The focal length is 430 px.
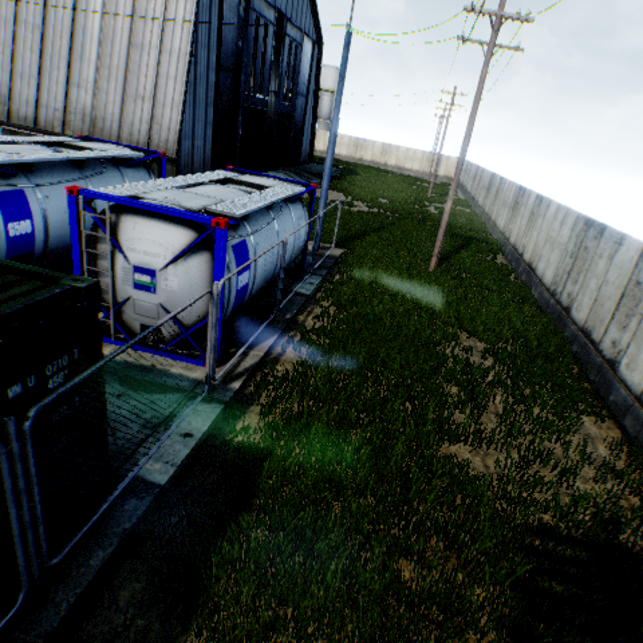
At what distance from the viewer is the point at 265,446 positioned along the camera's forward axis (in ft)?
23.3

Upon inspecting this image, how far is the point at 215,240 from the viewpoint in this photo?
26.7ft

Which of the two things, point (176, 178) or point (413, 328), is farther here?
point (413, 328)

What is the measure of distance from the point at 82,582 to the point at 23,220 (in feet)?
27.0

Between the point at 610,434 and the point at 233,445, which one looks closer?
the point at 233,445

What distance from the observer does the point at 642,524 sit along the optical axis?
6.80 m

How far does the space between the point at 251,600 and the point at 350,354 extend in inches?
242

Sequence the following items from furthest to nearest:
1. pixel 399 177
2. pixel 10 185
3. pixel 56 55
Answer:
pixel 399 177 > pixel 56 55 > pixel 10 185

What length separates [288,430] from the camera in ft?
24.3

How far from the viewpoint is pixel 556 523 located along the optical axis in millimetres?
6347

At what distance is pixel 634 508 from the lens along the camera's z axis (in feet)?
21.7

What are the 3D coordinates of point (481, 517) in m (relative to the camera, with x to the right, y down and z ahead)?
(2.25, 2.73, 5.88)

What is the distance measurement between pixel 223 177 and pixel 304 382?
263 inches

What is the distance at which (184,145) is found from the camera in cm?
2196

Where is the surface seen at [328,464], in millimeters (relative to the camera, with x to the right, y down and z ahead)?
(144, 2329, 7077)

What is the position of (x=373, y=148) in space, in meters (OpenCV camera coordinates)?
(7.75, -25.58, 62.18)

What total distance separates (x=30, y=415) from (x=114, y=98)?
21640 millimetres

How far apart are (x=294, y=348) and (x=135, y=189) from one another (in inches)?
185

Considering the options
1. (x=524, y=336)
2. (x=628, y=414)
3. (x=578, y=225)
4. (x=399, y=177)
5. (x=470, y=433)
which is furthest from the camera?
(x=399, y=177)

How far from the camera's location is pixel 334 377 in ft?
28.8

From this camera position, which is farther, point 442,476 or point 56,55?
point 56,55

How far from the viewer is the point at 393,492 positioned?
21.1ft

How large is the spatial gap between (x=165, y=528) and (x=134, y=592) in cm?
83
